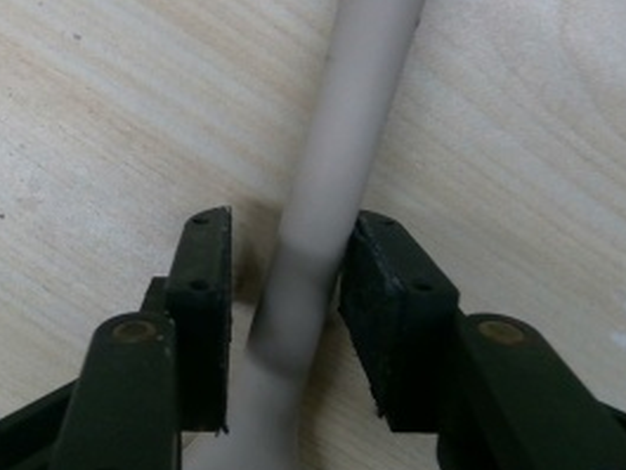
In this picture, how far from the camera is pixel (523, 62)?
10.5 cm
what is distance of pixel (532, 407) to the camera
6.0 cm
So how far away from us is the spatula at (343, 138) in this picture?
8.1 cm
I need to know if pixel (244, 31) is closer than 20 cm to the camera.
yes
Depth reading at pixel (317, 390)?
11.9 cm
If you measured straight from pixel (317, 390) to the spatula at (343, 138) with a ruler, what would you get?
6.3 cm
